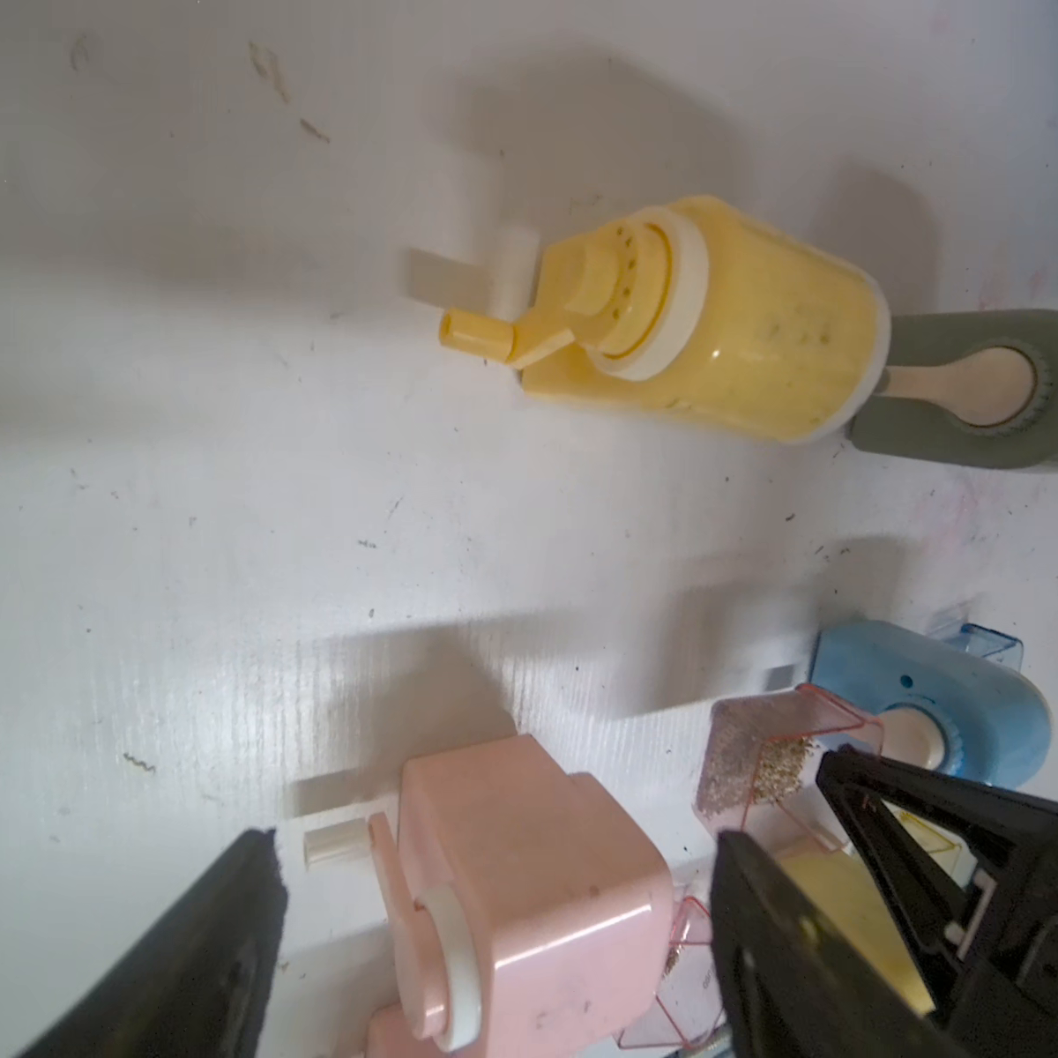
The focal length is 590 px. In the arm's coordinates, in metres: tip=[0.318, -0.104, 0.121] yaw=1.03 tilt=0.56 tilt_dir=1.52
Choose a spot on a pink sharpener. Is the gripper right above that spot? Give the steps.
Pink sharpener: pixel (532, 897)
Where the gripper would land: (333, 632)
Error right in the picture ≈ 0.032 m
Error up in the picture ≈ -0.052 m
Picture right, in the arm's axes = (cos(yaw), sin(yaw)) = (cos(1.03), sin(1.03)) = (0.515, 0.857)
Picture up, in the arm's axes = (-sin(yaw), cos(yaw)) = (-0.857, 0.515)
Move = error right × picture right + error up × picture up = 0.032 × (0.515, 0.857) + (-0.052) × (-0.857, 0.515) = (0.061, 0.001) m
Target = tip + move = (0.318, -0.104) + (0.061, 0.001) = (0.379, -0.103) m
Length of the move = √(0.061² + 0.001²) = 0.061 m
Lined up (within 0.02 m)? 0.061 ≥ 0.02, so no
